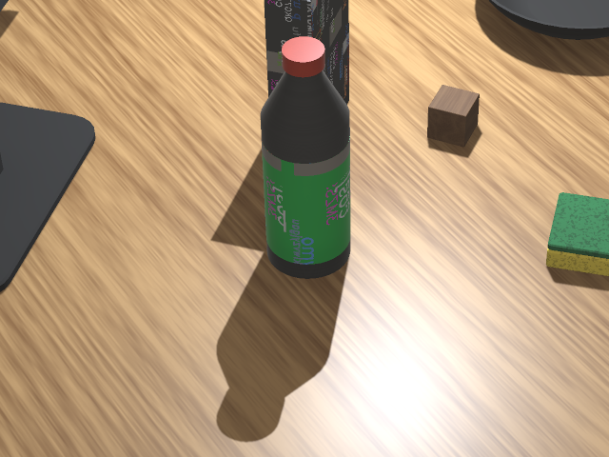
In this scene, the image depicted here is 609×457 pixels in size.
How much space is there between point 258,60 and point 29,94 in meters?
0.201

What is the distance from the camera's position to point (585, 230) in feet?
4.202

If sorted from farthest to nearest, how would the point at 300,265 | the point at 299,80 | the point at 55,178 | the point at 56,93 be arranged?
the point at 56,93, the point at 55,178, the point at 300,265, the point at 299,80

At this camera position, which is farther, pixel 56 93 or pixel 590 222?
pixel 56 93

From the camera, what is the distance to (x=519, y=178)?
4.475ft

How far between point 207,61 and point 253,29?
0.200ft

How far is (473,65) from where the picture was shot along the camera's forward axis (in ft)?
4.845

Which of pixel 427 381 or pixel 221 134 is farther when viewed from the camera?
pixel 221 134

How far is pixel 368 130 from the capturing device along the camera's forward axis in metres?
1.413

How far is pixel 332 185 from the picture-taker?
1.229 meters

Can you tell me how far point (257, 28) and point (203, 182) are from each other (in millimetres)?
214

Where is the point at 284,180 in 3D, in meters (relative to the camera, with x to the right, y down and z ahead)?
(-0.014, -0.035, 1.223)

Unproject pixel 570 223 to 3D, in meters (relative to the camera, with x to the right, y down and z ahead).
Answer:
(0.201, -0.004, 1.287)

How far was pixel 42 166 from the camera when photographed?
137.3 centimetres

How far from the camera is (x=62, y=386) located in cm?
120.8

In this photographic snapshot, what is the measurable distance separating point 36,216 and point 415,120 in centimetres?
32.6

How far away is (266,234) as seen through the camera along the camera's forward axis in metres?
1.287
